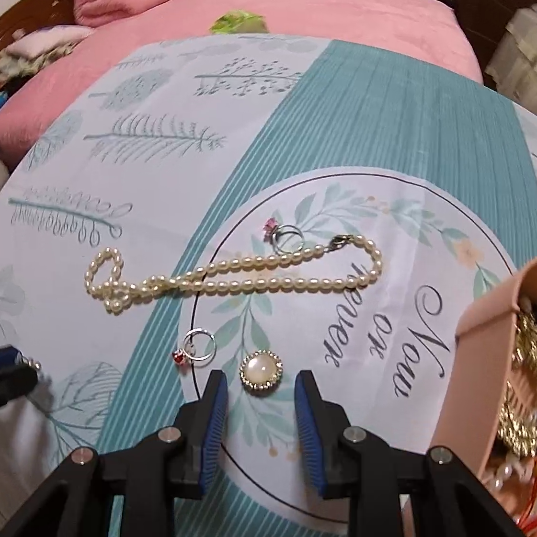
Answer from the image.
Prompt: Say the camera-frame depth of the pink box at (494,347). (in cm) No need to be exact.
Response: 9

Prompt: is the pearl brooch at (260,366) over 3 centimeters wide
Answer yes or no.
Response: No

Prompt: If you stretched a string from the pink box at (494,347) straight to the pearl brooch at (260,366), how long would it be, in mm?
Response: 104

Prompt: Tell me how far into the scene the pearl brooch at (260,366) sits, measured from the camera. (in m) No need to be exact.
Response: 0.13

